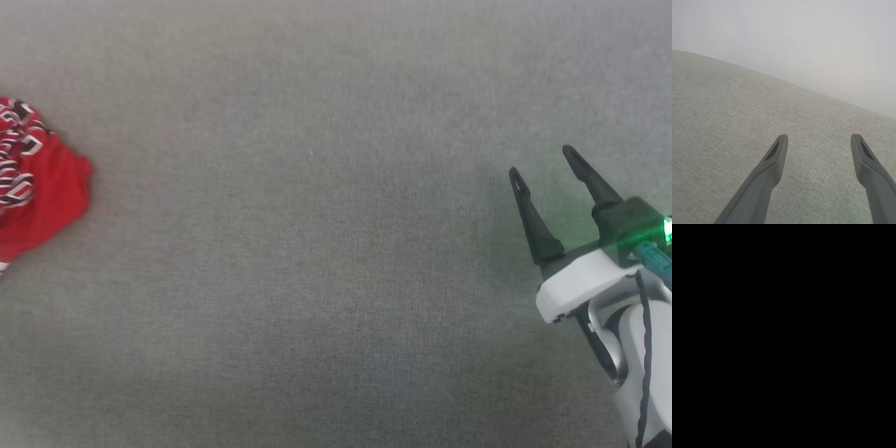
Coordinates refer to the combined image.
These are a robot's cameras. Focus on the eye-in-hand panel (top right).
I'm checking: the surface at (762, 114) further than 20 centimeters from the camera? Yes.
